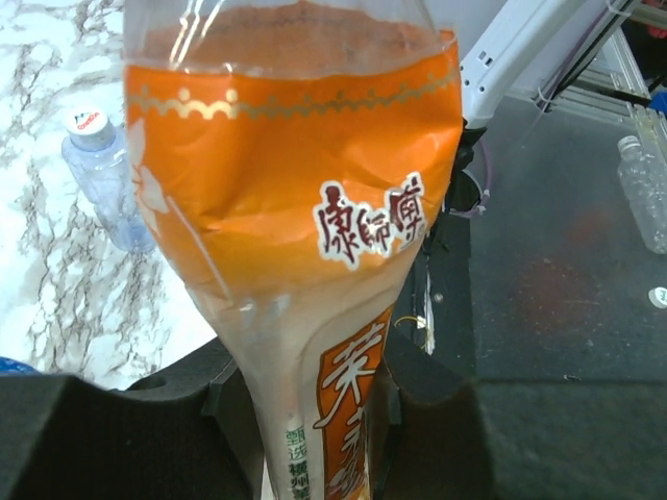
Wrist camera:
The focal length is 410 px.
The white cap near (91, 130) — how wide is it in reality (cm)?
3.1 centimetres
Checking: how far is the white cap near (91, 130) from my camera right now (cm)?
31.7 centimetres
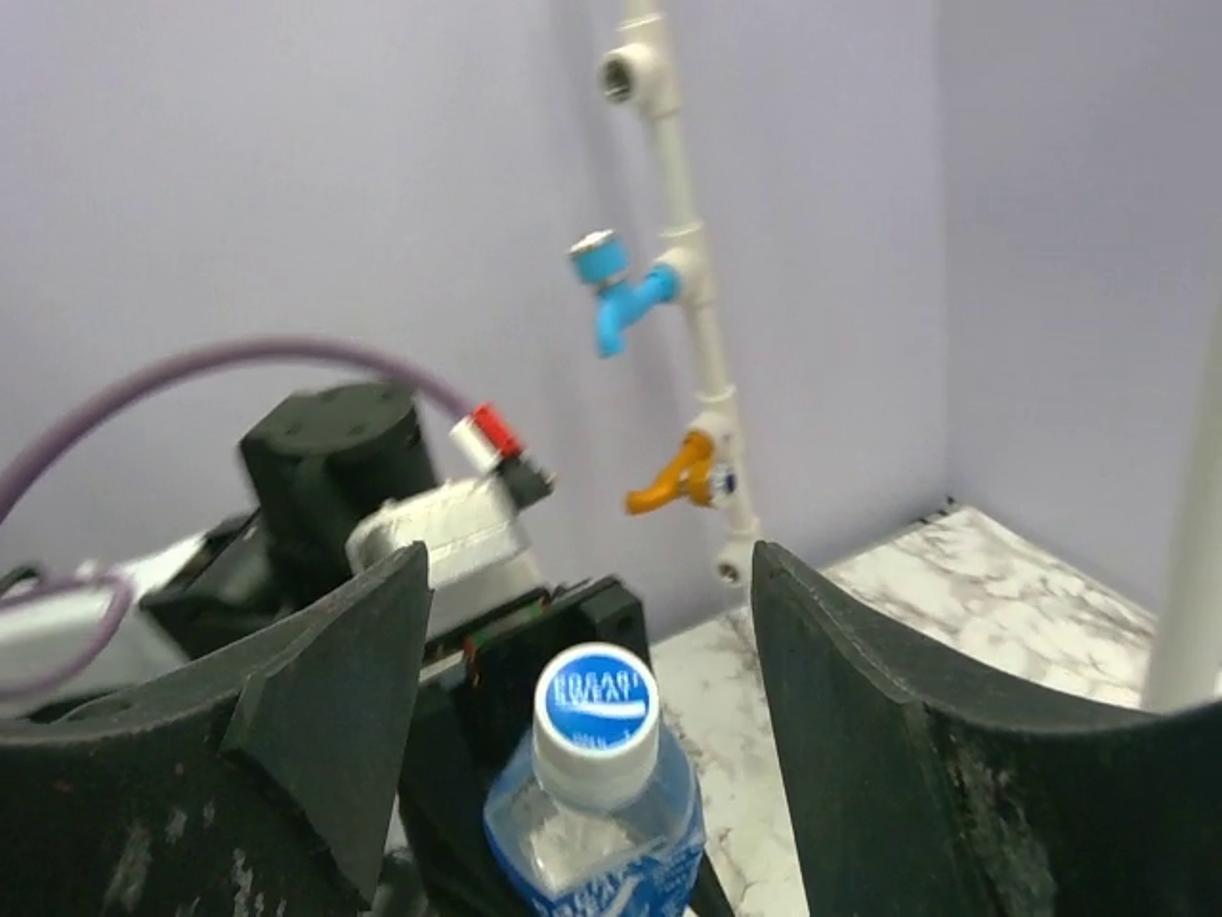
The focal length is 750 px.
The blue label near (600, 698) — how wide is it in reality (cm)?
2.3 centimetres
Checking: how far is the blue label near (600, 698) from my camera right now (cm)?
17.1 centimetres
